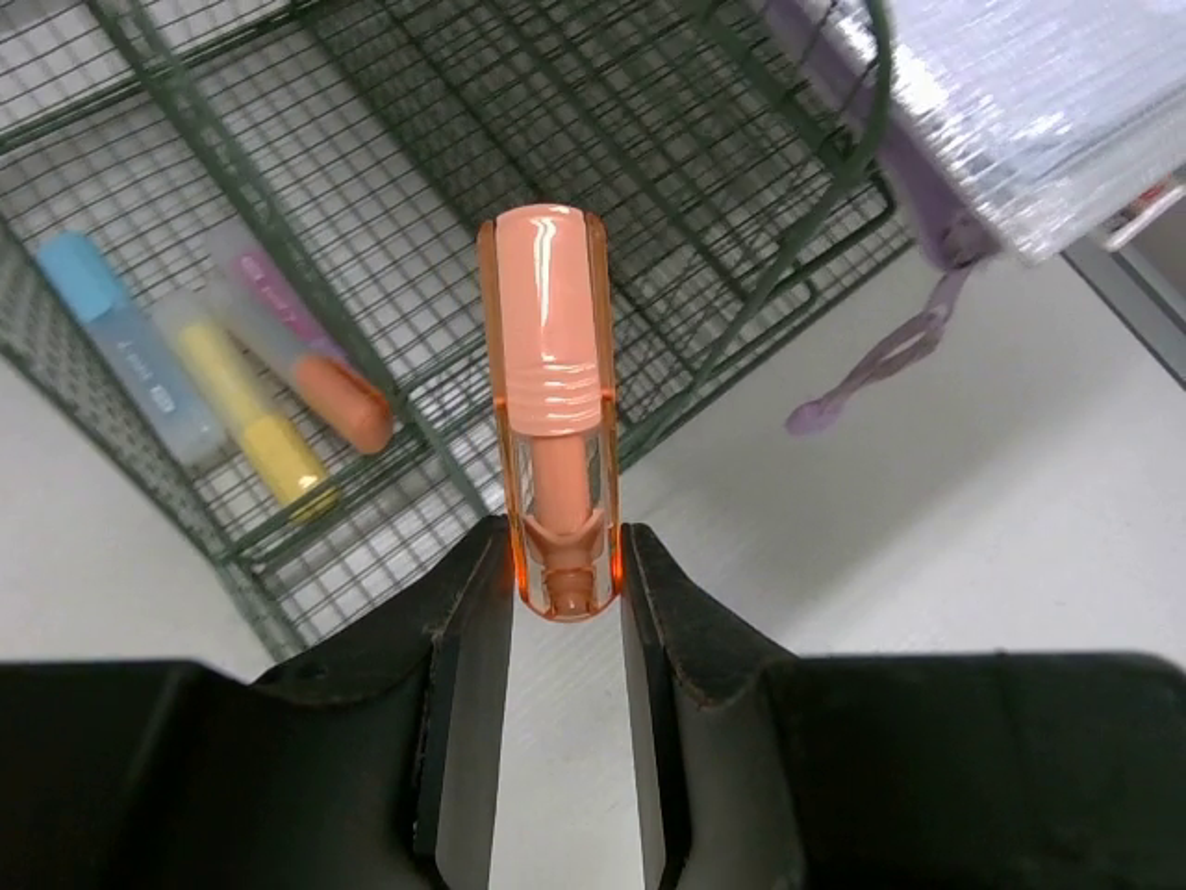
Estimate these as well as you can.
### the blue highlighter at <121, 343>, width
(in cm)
Best guess: 2.4 cm.

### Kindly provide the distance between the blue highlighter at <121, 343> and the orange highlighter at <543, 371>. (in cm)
Best guess: 25.7 cm.

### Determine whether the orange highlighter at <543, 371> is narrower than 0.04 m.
yep

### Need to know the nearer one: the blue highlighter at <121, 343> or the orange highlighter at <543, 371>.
the orange highlighter

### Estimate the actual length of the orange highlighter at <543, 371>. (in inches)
About 3.3 in, I think.

